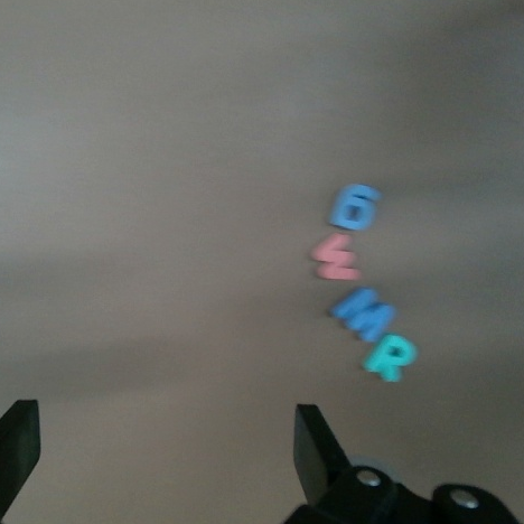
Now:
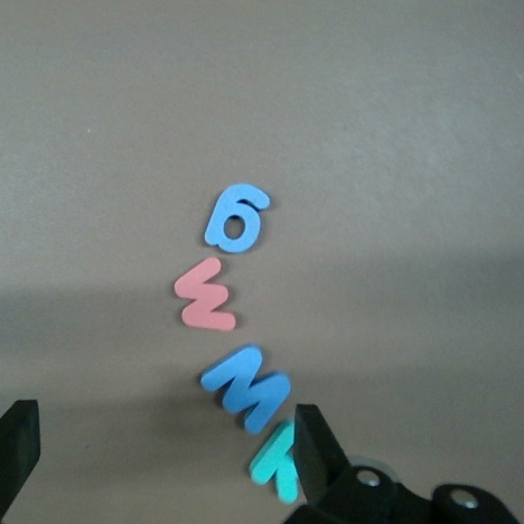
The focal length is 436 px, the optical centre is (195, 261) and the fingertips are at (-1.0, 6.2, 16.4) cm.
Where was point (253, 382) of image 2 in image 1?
[368, 311]
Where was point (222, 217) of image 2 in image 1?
[344, 207]
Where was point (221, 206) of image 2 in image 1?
[343, 199]
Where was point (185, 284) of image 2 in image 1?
[318, 252]
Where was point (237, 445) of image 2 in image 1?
[355, 349]
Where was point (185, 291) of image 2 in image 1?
[319, 256]
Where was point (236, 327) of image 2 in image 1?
[360, 277]
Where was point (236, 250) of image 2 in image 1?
[357, 228]
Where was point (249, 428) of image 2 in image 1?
[363, 338]
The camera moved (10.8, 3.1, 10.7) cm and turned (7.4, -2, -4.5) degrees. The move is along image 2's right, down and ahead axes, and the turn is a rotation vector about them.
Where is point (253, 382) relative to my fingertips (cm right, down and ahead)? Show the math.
In image 1: (368, 311)
Lens distortion: small
Corrected for the turn = (368, 311) rotated by (-7.4, 2, 4.5) degrees = (384, 385)
Shift in x = 384 - 253 = 131 px
Pixels from centre = 384 - 195 = 189 px
Depth = (focal length * move right - pixels from centre * move ahead) / shift = (436 * 10.8 - 189 * 10.7) / 131 = (4708.8 - 2022.3) / 131 = 2686.5 / 131 = 20.5 cm
Right of the camera = (x - centre x) * depth / focal length = (253 - 195) * 20.5 / 436 = 2.7 cm
Down from the camera = (y - centre y) * depth / focal length = (382 - 261) * 20.5 / 436 = 5.7 cm
Offset = (right, down, depth) - fingertips = (2.7, 5.7, 20.5) - (-1.0, 6.2, 16.4) = (3.7, -0.5, 4.1) cm
Between the fingers? no
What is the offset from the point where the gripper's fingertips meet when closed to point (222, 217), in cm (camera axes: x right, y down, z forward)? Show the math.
In image 1: (344, 207)
Lens distortion: small
Corrected for the turn = (344, 207) rotated by (-7.4, 2, 4.5) degrees = (362, 276)
Shift in x = 362 - 222 = 140 px
Pixels from centre = 362 - 195 = 167 px
Depth = (focal length * move right - pixels from centre * move ahead) / shift = (436 * 10.8 - 167 * 10.7) / 140 = (4708.8 - 1786.9) / 140 = 2921.9 / 140 = 20.9 cm
Right of the camera = (x - centre x) * depth / focal length = (222 - 195) * 20.9 / 436 = 1.3 cm
Down from the camera = (y - centre y) * depth / focal length = (217 - 261) * 20.9 / 436 = -2.1 cm
Offset = (right, down, depth) - fingertips = (1.3, -2.1, 20.9) - (-1.0, 6.2, 16.4) = (2.3, -8.3, 4.5) cm
Between the fingers? no
